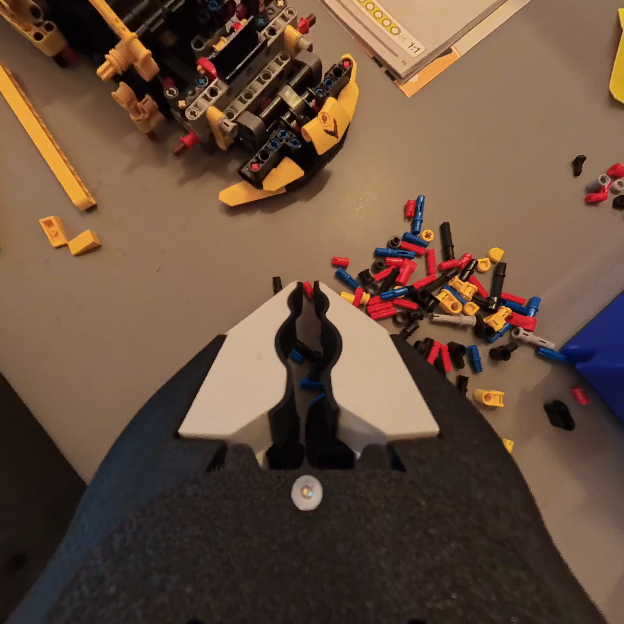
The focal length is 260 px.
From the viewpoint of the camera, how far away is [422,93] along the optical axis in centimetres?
17.5

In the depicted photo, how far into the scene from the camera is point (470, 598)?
3.8 cm

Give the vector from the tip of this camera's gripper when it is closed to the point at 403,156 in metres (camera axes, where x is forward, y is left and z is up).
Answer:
(0.017, -0.060, 0.086)

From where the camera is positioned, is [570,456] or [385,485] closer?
[385,485]

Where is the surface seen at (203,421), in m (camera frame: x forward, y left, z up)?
(0.066, 0.028, -0.028)

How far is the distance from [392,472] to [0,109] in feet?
0.905

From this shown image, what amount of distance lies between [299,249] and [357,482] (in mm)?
131

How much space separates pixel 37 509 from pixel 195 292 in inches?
4.93

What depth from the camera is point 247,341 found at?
0.093 m

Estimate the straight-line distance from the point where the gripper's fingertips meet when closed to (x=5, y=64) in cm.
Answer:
23.2

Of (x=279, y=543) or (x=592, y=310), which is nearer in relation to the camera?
(x=279, y=543)

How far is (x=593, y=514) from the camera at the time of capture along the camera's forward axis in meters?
0.152

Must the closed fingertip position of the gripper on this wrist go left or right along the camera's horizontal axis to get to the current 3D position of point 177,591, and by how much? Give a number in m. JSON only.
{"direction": "left", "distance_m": 0.019}

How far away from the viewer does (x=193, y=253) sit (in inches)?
6.14

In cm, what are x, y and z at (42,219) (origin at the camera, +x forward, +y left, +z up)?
(14.7, 15.1, 5.2)

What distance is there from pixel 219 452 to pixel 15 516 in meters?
0.144

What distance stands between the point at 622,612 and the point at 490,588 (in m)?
0.223

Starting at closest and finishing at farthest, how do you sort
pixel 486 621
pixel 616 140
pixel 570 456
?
pixel 486 621 → pixel 570 456 → pixel 616 140

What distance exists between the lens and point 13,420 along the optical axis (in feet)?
0.440

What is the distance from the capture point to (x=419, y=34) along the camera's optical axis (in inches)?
6.91

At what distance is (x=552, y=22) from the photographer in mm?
184

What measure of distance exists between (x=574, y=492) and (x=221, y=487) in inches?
8.33

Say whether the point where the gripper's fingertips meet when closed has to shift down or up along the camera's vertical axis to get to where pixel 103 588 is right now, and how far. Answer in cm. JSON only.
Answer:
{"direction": "down", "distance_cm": 5.6}

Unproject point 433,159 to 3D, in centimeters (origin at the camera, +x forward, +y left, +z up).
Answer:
(17.0, -7.9, 9.9)

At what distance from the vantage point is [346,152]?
0.551ft

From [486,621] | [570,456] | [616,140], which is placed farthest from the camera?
[616,140]

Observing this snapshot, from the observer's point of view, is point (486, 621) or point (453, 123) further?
point (453, 123)
